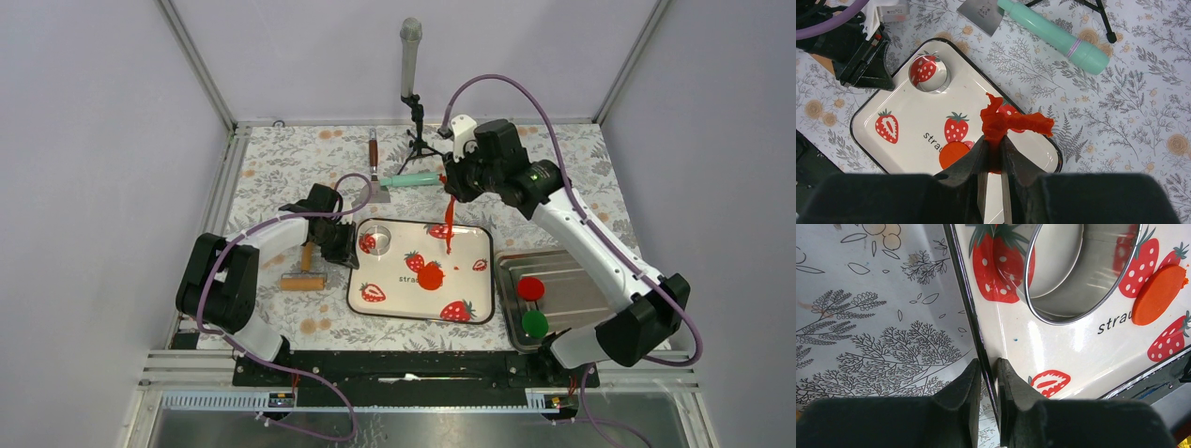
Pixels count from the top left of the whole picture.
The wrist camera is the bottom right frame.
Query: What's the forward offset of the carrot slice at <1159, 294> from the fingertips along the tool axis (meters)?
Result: 0.083 meters or so.
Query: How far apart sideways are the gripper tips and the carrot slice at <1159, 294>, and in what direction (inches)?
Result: 6.7 inches to the right.
